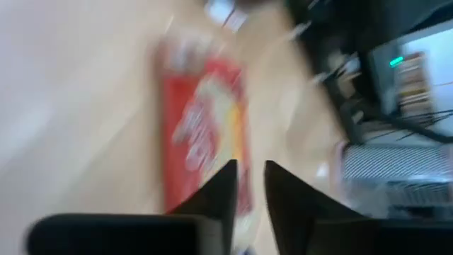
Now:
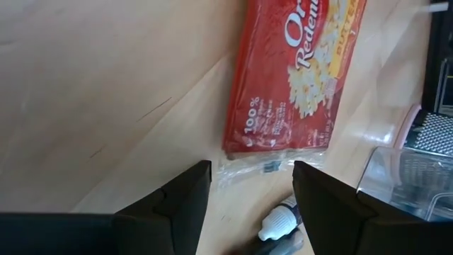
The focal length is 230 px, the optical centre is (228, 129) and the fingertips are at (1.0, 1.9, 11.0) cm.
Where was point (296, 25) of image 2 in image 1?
[194, 158]
